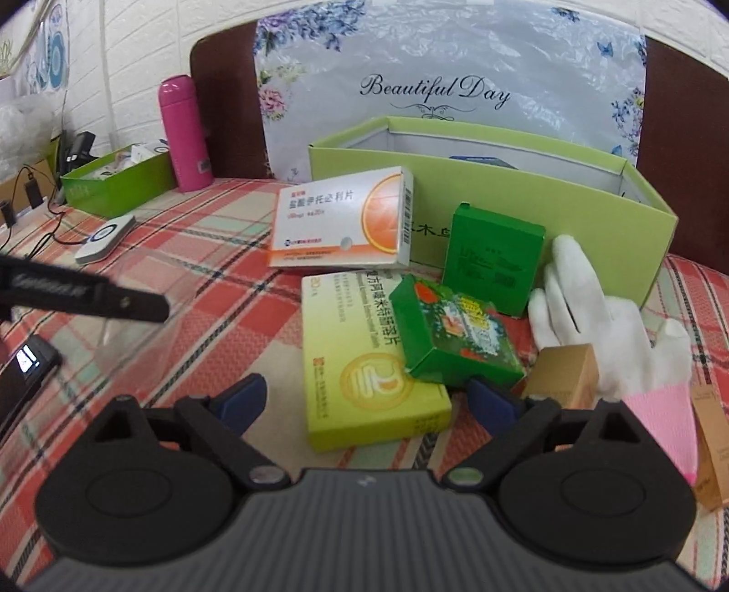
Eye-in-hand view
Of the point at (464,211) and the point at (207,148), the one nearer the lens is the point at (464,211).
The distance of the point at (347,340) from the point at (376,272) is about 6.4cm.
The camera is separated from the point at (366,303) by 20.3cm.
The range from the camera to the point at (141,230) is 35.5cm.
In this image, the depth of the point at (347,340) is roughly 17.8cm.
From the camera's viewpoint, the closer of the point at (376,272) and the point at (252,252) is the point at (376,272).
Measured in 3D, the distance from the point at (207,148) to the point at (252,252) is 31.5cm.
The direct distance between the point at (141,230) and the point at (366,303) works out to 33.4cm.
